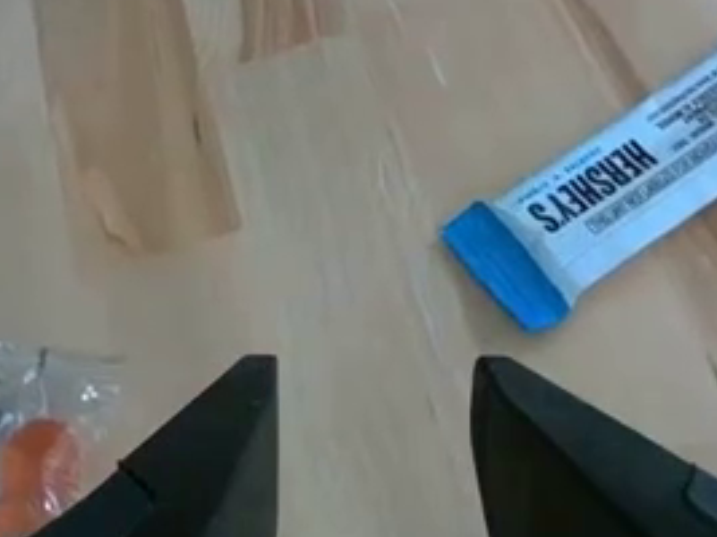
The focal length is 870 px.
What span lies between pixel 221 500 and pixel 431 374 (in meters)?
0.125

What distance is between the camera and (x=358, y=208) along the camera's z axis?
210 millimetres

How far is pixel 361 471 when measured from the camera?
18.4 centimetres

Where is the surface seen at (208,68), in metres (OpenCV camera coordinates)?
(-0.041, -0.054, 0.232)

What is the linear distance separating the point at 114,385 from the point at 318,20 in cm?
11.0

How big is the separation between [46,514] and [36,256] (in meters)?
0.066

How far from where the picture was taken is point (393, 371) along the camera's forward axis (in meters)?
0.192

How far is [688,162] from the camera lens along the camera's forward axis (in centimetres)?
19.4

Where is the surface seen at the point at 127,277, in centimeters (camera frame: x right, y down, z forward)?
(-5.6, 0.2, 20.9)

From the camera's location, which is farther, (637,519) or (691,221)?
(691,221)

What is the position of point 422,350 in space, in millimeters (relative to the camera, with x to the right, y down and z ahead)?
(14, 18, 193)

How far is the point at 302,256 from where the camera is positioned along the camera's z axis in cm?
20.6

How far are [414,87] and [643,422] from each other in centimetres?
9.8

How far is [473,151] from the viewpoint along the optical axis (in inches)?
8.37

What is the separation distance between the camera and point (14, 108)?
234 mm

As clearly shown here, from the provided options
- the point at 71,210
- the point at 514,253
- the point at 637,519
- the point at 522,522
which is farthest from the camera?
the point at 71,210

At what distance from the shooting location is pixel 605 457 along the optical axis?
8.0 centimetres

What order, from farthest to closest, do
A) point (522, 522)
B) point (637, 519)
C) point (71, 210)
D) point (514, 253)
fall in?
point (71, 210) → point (514, 253) → point (522, 522) → point (637, 519)

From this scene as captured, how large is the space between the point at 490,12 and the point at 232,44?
6.9 centimetres

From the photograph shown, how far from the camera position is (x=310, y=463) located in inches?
7.31

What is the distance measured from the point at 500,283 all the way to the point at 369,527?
0.059 m

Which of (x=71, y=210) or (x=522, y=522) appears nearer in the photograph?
(x=522, y=522)

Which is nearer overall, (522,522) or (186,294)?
(522,522)
